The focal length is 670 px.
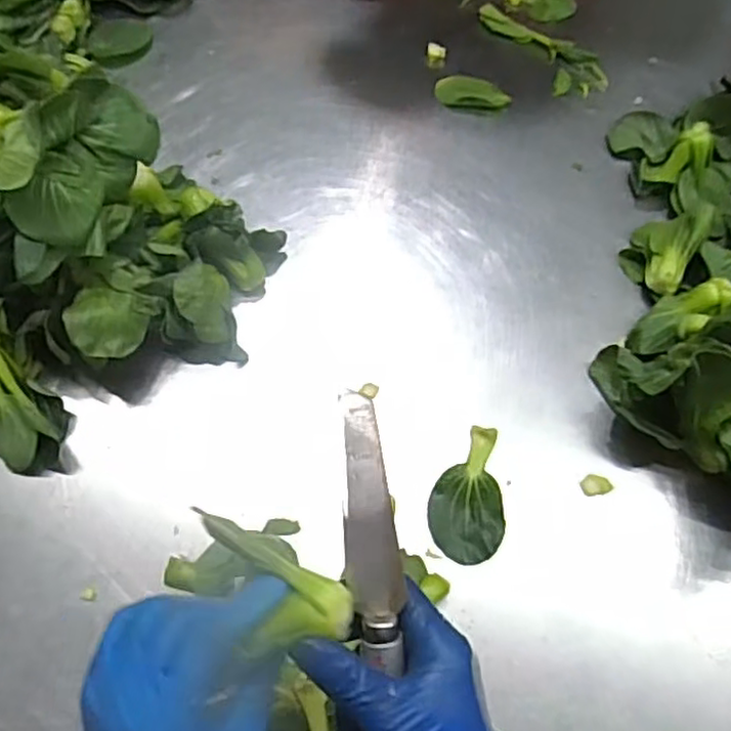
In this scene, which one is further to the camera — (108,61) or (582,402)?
(108,61)

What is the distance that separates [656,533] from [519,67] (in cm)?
46.8

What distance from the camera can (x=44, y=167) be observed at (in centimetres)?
44.7

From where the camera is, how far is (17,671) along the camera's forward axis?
0.444 m

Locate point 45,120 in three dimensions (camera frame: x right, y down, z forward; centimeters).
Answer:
(-20.6, -15.8, 43.4)

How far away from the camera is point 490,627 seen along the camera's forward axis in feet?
1.537

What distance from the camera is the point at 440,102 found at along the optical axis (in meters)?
0.663

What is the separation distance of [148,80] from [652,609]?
0.643 meters

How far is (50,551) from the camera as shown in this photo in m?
0.478

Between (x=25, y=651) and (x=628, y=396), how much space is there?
461 mm

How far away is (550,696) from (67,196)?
46.8 cm

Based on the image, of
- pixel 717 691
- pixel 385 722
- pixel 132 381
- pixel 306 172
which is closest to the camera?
pixel 385 722

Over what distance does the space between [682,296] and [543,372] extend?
130 mm

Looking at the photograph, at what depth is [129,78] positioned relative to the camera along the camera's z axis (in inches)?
26.20

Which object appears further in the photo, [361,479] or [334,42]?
[334,42]

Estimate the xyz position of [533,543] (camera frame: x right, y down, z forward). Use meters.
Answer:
(0.123, 0.130, 0.493)

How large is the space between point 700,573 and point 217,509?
0.358m

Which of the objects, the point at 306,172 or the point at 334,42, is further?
the point at 334,42

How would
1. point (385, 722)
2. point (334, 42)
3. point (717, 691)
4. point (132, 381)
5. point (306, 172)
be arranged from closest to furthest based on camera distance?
point (385, 722) → point (717, 691) → point (132, 381) → point (306, 172) → point (334, 42)

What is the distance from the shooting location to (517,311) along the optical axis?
1.887 ft

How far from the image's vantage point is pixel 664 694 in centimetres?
45.4

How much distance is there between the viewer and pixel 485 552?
48.9cm

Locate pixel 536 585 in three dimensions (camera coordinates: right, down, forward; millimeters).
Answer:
(122, 156, 479)
